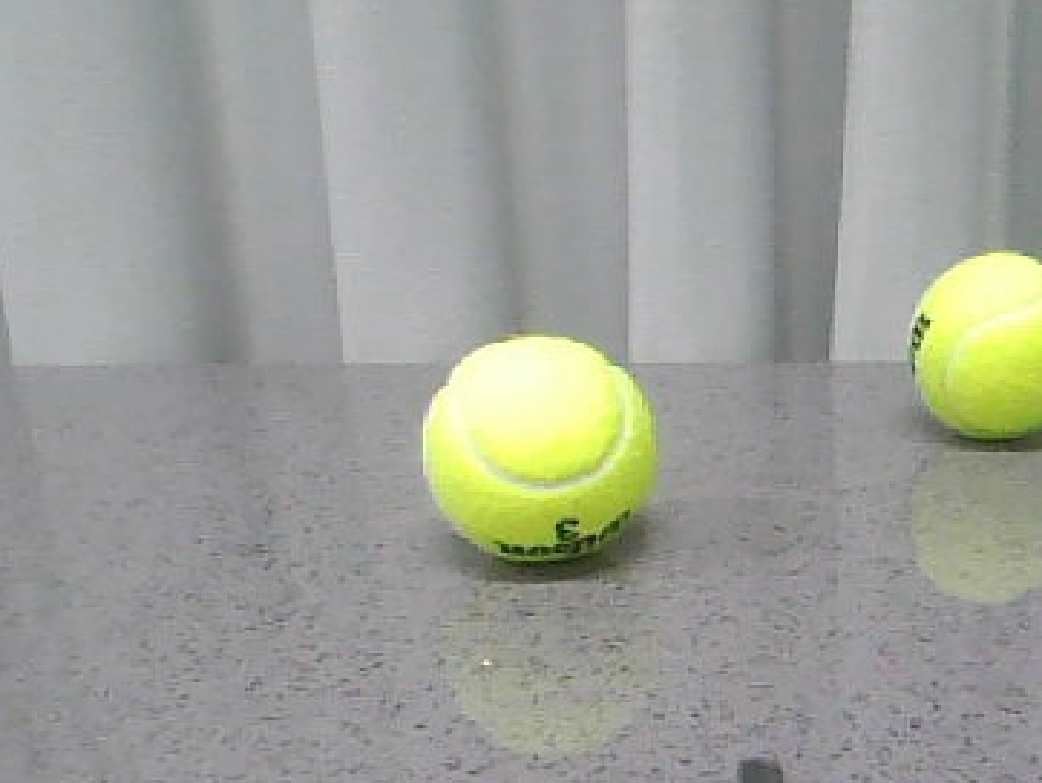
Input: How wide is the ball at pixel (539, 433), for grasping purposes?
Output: The ball at pixel (539, 433): about 67 mm.
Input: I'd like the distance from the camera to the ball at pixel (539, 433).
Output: Close to 401 mm.
